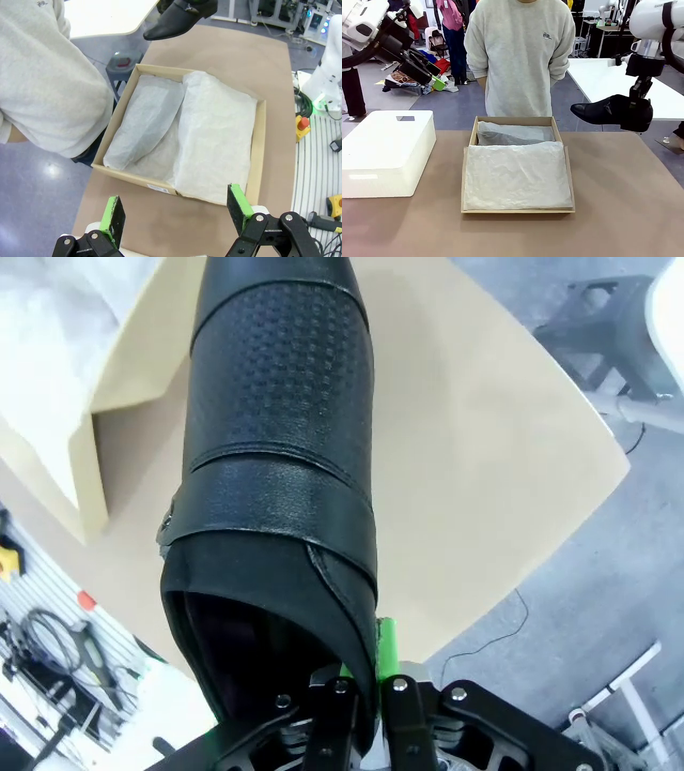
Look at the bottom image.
Estimate the camera's range to the spot at pixel column 643, row 337. 62.1 centimeters.
Which is the closer of the two, the shoe located at column 280, row 462 or the box located at column 107, row 407? The shoe.
For my depth test, please say which of the spot at pixel column 436, row 439 and the spot at pixel column 212, row 368 is the farther object. The spot at pixel column 436, row 439.
At what distance from the camera does the spot at pixel column 88, row 423 appear? 25.5 centimeters.
